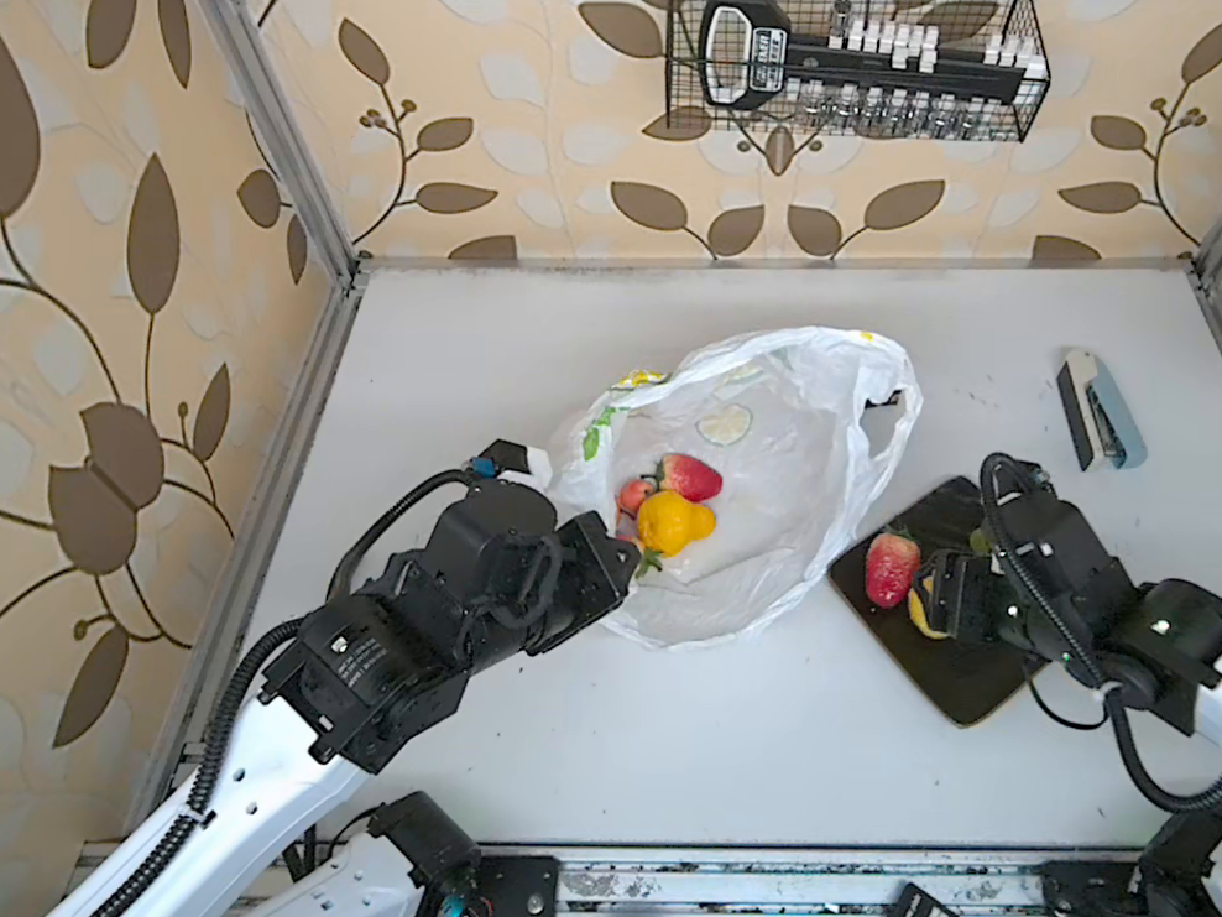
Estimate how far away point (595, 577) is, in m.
0.620
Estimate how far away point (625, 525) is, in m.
0.962
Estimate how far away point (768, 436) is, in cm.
102.9
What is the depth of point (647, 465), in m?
1.011
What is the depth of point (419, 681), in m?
0.484
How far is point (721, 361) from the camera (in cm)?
75.8
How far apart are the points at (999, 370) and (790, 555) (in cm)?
40.6
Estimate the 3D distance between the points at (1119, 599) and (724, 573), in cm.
40.7
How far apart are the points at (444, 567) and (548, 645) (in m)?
0.158
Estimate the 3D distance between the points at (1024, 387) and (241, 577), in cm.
92.5
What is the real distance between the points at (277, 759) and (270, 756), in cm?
0.5
